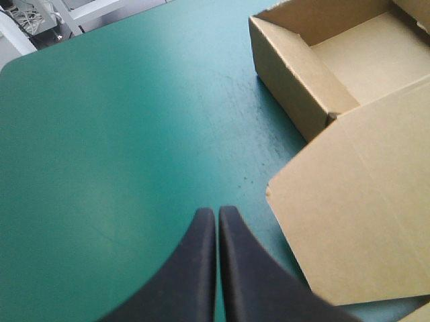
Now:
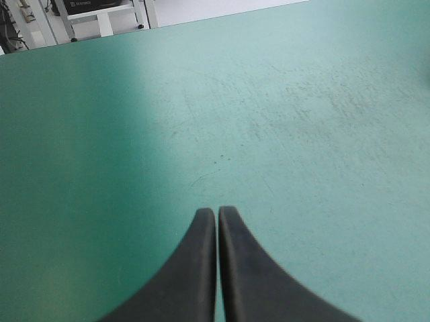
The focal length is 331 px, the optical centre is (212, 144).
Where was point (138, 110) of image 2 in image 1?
[159, 125]
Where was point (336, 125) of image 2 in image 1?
hidden
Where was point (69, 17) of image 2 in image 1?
out of view
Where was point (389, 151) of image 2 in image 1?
hidden
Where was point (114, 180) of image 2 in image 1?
[152, 211]
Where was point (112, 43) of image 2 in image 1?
[119, 33]
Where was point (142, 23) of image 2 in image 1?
out of view
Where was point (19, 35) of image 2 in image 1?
out of view
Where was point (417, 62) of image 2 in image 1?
out of view
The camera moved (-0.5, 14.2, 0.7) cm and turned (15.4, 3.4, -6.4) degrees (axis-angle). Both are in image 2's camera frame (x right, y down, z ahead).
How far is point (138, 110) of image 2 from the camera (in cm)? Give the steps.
In image 1: (159, 125)
Lens distortion: small
Corrected for the turn = (159, 125) rotated by (-15.4, -3.4, 6.4) degrees = (135, 208)
Disparity in y = 208 - 110 = 98 px
Pixels from centre = 208 - 144 = 64 px
Depth = (focal length * move down - pixels from centre * move ahead) / disparity = (331 * 14.2 - 64 * 0.7) / 98 = (4700.2 - 44.8) / 98 = 4655.4 / 98 = 47.5 cm
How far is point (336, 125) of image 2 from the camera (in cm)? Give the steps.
In image 1: hidden, so can't triangulate
Depth by eye ≈ 40.8 cm
